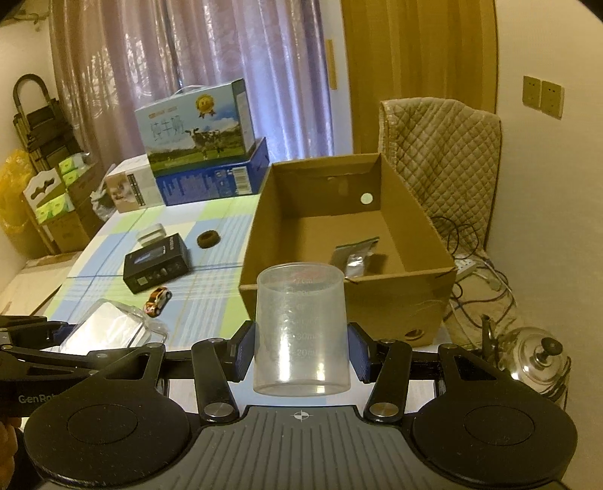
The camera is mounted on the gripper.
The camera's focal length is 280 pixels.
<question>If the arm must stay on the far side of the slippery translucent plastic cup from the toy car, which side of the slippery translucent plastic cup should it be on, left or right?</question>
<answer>right</answer>
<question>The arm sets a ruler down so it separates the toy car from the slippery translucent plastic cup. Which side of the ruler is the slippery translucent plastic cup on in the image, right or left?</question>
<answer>right</answer>
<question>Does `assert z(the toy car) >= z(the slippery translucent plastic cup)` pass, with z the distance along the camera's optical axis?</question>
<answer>yes</answer>
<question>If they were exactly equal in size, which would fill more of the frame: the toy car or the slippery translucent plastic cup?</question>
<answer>the slippery translucent plastic cup</answer>
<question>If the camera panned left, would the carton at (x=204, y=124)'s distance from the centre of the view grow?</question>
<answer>no</answer>
